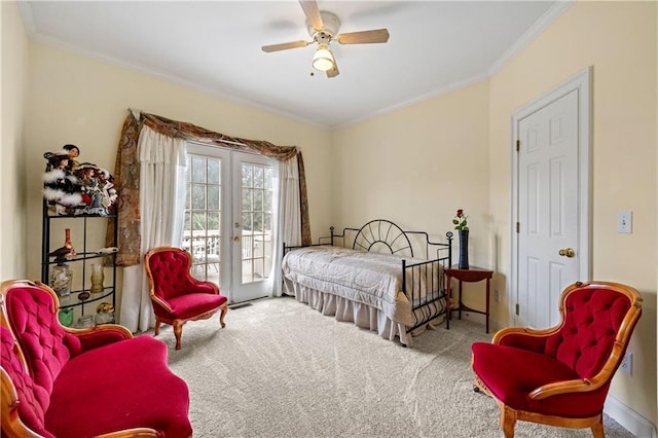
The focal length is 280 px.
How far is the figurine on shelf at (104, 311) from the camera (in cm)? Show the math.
Edge pixels: (104, 301), (104, 323)
Physical size ≈ 20.9 cm
Size in the image = 323 - 301 = 22 px
Distance = focal length × physical size / size in the image = 280 × 20.9 / 22 = 266.0 cm
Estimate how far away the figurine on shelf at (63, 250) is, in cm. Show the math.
Edge pixels: (69, 228), (50, 257)
Physical size ≈ 28.7 cm
Size in the image = √((69 - 50)² + (257 - 228)²) = 35 px
Distance = focal length × physical size / size in the image = 280 × 28.7 / 35 = 229.6 cm
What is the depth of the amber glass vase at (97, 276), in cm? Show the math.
Edge pixels: (98, 263), (96, 293)
Physical size ≈ 28.0 cm
Size in the image = √((98 - 96)² + (293 - 263)²) = 30 px
Distance = focal length × physical size / size in the image = 280 × 28.0 / 30 = 261.3 cm
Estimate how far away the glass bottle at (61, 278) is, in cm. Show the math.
Edge pixels: (61, 264), (61, 297)
Physical size ≈ 28.1 cm
Size in the image = 297 - 264 = 33 px
Distance = focal length × physical size / size in the image = 280 × 28.1 / 33 = 238.4 cm
